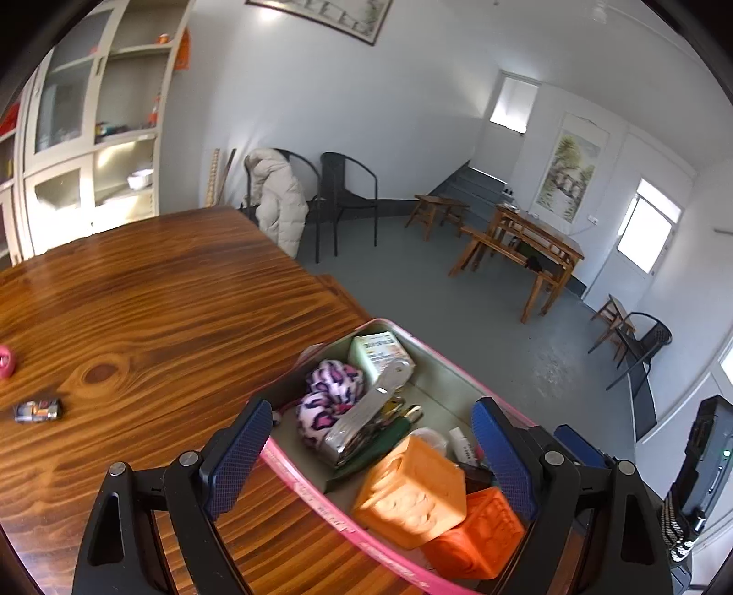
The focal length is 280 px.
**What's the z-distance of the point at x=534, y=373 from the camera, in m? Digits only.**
1.63

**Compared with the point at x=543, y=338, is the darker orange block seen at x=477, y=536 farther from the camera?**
No.

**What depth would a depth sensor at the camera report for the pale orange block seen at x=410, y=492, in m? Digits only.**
0.15

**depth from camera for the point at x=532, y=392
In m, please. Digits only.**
1.49

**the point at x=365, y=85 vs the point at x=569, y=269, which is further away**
point at x=569, y=269

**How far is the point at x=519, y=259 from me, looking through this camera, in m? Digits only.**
2.08

